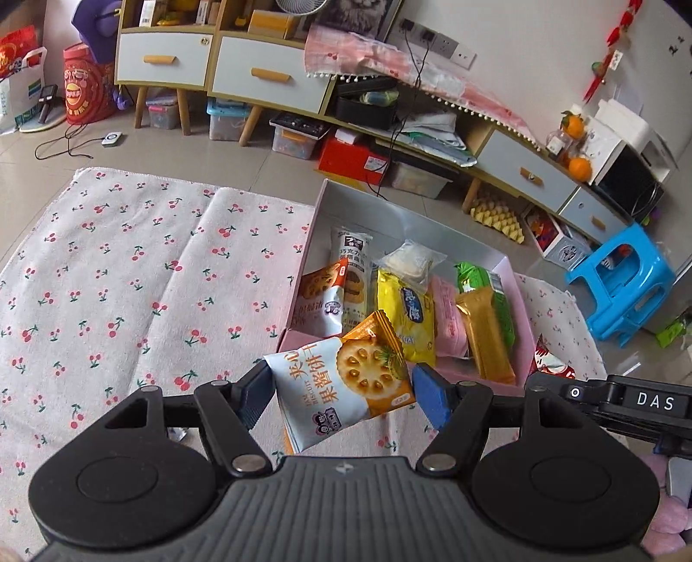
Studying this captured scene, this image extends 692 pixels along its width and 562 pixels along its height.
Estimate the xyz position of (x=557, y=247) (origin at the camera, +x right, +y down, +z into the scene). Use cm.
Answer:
(94.1, -20.2, 117.8)

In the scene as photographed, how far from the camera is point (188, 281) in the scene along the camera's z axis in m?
0.249

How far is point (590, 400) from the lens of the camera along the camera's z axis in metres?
0.116

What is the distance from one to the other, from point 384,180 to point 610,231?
1.112 metres

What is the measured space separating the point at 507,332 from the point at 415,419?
13.0 centimetres

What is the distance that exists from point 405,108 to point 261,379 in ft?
3.526

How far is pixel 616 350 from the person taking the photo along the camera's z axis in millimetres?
1035

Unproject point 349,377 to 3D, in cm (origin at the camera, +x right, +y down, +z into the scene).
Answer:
(0.3, 3.7, 13.9)

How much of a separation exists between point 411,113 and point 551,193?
628 mm

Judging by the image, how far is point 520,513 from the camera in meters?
0.040

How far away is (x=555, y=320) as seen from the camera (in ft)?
1.325

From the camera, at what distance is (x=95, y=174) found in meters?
0.281

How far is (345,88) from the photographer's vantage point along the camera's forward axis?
2.641ft

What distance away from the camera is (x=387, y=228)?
14.22 inches

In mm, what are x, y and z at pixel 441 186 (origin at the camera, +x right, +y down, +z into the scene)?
(361, -395, 1103)

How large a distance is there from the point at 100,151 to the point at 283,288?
1009mm

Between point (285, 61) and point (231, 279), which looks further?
point (285, 61)

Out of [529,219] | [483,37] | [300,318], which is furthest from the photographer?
[529,219]

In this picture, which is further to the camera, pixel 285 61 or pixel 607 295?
pixel 607 295

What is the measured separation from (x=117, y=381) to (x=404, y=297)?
0.228 metres

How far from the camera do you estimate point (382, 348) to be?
0.145 m

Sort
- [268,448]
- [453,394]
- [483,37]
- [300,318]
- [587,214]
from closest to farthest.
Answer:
[453,394] < [268,448] < [300,318] < [483,37] < [587,214]

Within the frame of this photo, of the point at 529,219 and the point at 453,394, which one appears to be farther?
the point at 529,219
